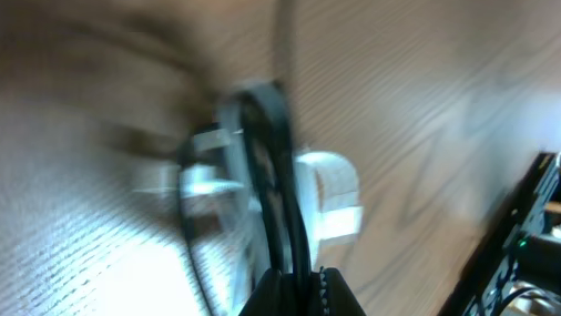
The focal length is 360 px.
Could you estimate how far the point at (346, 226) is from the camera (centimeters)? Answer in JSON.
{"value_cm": 28.2}

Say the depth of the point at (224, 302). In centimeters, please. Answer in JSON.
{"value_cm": 22.1}

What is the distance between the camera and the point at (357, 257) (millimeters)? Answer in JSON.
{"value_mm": 297}

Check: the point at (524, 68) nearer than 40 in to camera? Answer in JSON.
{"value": true}

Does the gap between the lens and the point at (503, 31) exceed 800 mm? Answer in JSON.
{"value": false}

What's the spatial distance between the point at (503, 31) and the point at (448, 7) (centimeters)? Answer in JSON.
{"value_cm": 13.6}

